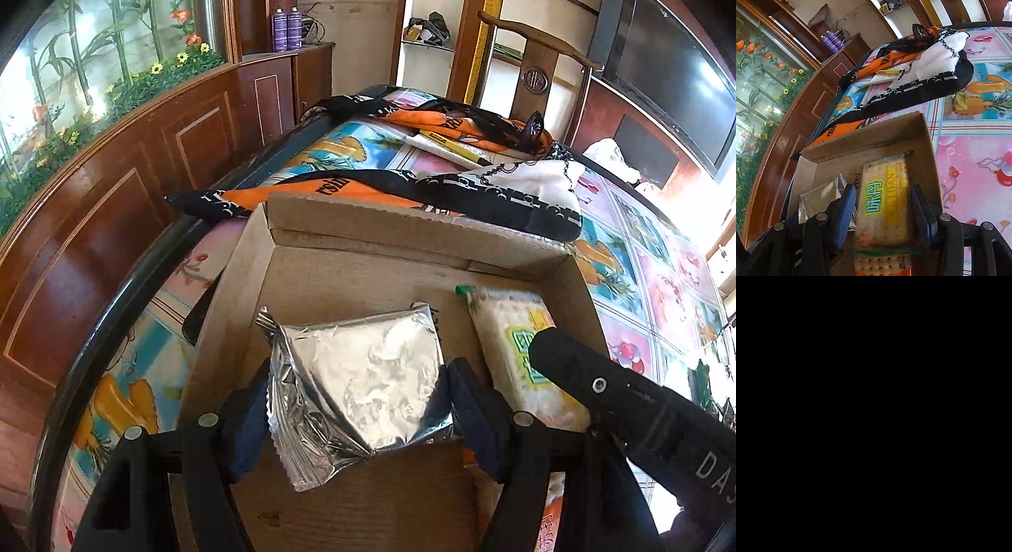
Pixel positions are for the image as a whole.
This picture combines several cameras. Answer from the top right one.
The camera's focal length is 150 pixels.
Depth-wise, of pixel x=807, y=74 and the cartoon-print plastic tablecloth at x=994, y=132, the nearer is the cartoon-print plastic tablecloth at x=994, y=132.
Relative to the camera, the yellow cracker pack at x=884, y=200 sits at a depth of 12.1 centimetres.
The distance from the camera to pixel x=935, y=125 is 17.1 centimetres.
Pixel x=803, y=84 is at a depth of 103.1 centimetres.
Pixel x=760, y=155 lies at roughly 74.3 centimetres from the camera.
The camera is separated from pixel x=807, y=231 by 6.2 centimetres.
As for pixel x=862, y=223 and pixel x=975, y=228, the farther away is pixel x=862, y=223.
